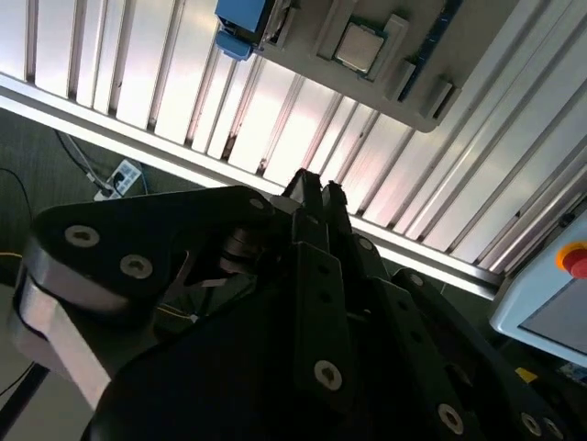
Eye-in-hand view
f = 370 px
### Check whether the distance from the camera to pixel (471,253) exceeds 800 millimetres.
No.

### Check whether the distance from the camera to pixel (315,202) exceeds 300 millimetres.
No.

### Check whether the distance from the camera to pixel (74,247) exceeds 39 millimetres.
Yes.

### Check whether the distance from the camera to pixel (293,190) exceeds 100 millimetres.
Yes.

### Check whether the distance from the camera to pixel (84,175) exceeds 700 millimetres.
Yes.

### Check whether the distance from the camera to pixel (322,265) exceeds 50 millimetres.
Yes.

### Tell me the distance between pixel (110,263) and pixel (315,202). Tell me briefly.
Looks like 86 millimetres.

